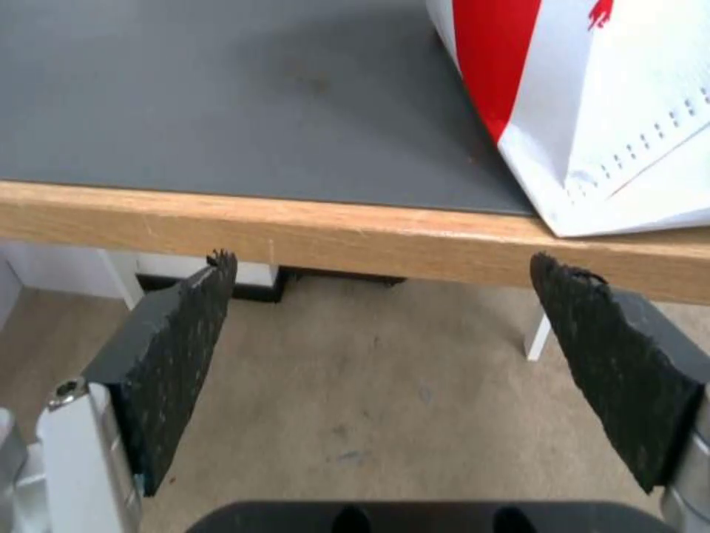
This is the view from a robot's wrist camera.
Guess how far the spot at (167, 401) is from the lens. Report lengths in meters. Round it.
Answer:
0.09 m
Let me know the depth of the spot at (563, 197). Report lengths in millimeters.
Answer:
162 mm
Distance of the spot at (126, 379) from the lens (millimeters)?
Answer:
75 mm
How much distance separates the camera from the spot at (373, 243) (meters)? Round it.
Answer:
0.19 m
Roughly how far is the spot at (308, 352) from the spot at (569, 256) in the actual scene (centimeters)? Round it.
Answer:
97 cm
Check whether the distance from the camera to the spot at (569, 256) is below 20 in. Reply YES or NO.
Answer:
YES
